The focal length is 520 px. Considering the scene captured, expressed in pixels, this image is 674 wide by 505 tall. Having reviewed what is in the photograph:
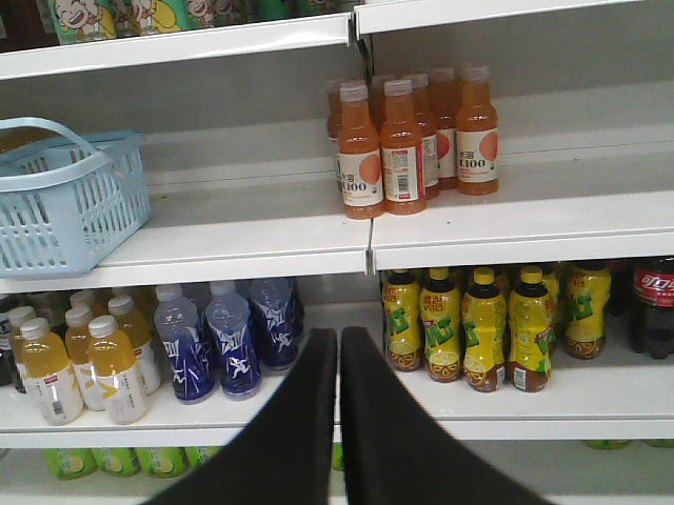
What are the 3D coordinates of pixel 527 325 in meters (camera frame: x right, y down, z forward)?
(0.287, 0.133, 0.791)

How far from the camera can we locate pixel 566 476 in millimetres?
982

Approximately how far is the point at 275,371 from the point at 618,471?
66.1 cm

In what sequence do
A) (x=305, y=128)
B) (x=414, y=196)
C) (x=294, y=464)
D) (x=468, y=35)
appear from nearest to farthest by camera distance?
(x=294, y=464) → (x=414, y=196) → (x=468, y=35) → (x=305, y=128)

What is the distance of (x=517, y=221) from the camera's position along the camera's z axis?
730 millimetres

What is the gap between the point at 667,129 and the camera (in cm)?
92.5

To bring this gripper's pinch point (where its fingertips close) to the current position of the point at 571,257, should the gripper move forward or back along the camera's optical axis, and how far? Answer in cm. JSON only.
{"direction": "forward", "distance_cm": 55.1}

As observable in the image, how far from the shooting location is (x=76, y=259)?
719 mm

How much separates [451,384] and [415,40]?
59.9 cm

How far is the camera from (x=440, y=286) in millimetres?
828

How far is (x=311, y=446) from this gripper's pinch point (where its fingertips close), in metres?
0.05

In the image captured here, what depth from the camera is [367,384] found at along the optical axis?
0.09 metres

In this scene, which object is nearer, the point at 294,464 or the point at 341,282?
the point at 294,464

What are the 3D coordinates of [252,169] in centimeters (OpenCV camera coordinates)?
(-16.5, -13.4, 103.8)

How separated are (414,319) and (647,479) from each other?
53.0cm

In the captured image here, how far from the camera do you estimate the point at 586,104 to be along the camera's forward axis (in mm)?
932

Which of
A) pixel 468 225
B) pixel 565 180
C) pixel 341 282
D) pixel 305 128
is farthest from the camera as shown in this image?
pixel 341 282

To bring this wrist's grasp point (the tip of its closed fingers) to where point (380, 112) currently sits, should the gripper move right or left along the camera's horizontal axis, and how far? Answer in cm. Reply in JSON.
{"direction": "right", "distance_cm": 6.7}

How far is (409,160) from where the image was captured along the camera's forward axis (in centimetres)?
76.9

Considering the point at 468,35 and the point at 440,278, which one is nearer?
the point at 440,278

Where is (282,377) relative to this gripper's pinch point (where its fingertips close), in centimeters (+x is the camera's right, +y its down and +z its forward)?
(-9.6, 22.3, 82.9)

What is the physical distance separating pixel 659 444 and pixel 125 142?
1111mm

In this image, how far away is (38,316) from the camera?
36.89 inches

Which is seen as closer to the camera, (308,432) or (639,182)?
(308,432)

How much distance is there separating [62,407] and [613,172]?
3.257 ft

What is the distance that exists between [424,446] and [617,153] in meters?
1.01

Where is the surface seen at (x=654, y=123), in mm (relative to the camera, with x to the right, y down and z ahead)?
(561, -201, 928)
